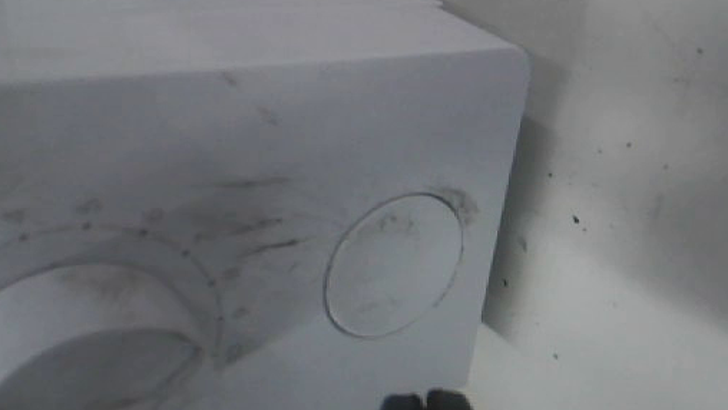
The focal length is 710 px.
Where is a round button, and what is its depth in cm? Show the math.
Position in the image: (396, 265)
Edge pixels: (335, 324), (451, 208)
Apparent span = √((451 - 335)² + (324 - 208)²) = 164 px
Real span ≈ 3.4 cm
Depth = focal length × real span / apparent span = 710 × 3.4 / 164 = 14.7 cm
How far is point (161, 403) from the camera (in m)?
0.110
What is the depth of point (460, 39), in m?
0.139
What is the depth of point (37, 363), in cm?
9.6
